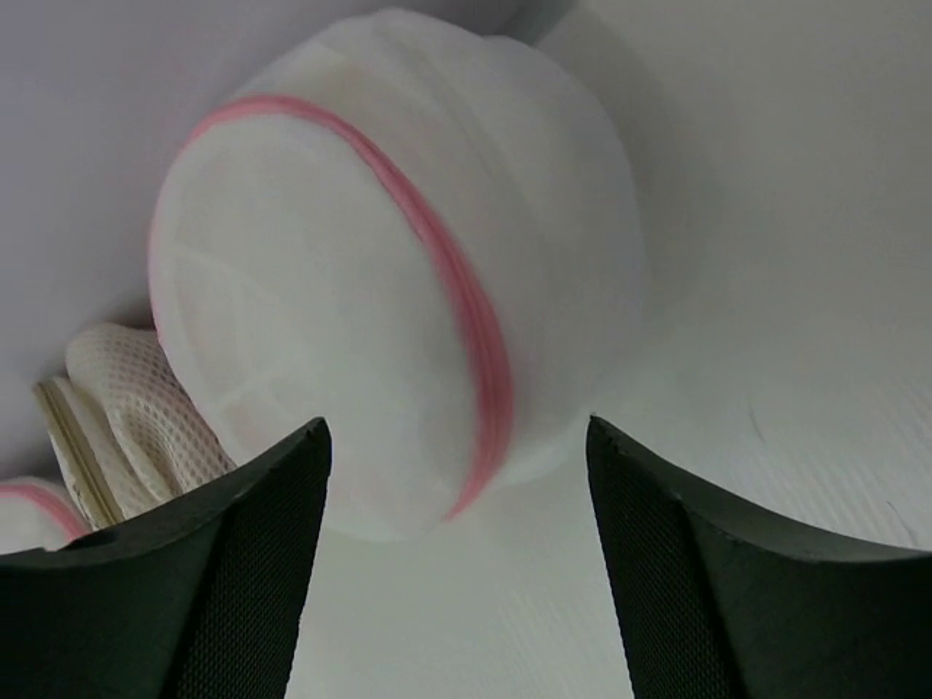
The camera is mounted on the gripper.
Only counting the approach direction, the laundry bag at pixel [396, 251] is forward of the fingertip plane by 4.0 cm.
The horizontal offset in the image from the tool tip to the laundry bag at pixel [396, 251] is 1.6 cm left.
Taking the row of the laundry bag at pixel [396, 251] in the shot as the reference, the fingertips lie below it.
